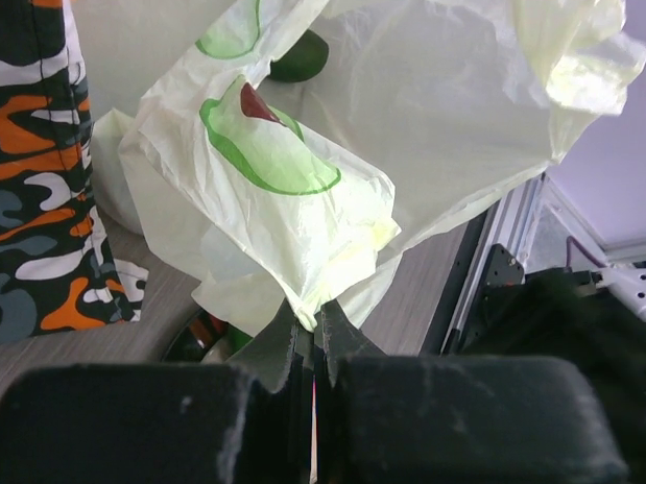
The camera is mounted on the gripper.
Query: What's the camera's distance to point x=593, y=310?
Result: approx. 20.9 centimetres
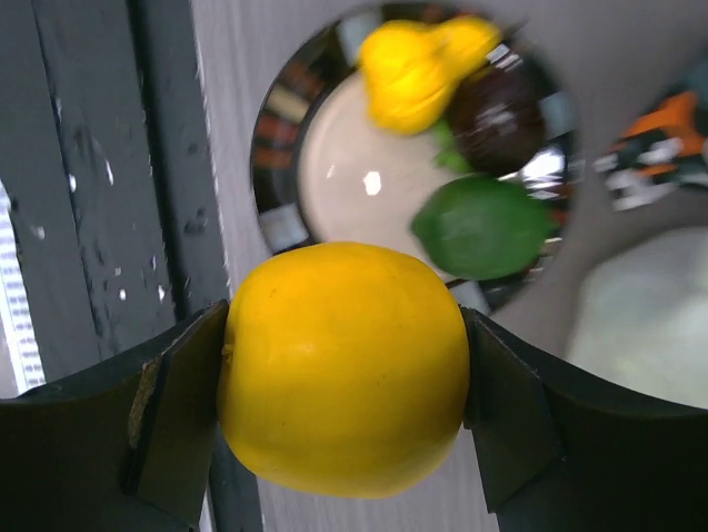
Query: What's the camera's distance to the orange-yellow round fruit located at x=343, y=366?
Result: approx. 10.7 centimetres
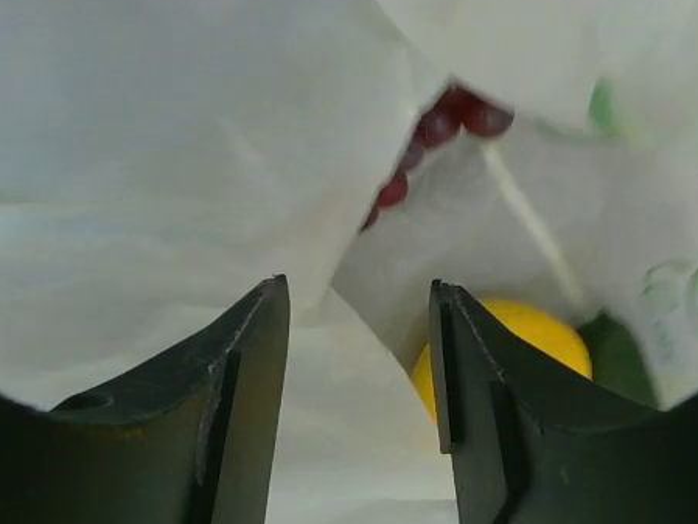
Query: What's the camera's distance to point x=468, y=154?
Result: approx. 30.0 centimetres
